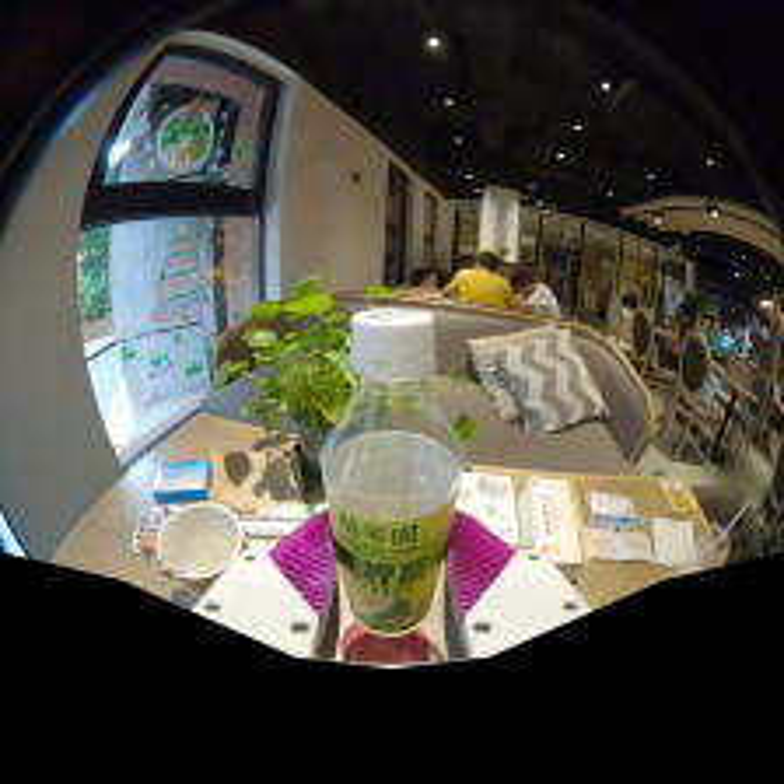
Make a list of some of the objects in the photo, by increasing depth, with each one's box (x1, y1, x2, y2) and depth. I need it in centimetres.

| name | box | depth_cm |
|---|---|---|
| white paper cup | [150, 504, 245, 581] | 22.0 |
| white and orange box | [518, 476, 588, 564] | 33.2 |
| blue and white box | [150, 462, 210, 504] | 36.7 |
| blue and white box | [584, 490, 637, 528] | 37.1 |
| green potted plant | [214, 273, 476, 480] | 37.5 |
| brown paper bag | [210, 434, 304, 514] | 42.7 |
| gray sofa | [203, 290, 654, 476] | 91.9 |
| gray zigzag pillow | [494, 329, 606, 434] | 105.9 |
| wooden chair | [630, 308, 676, 388] | 202.8 |

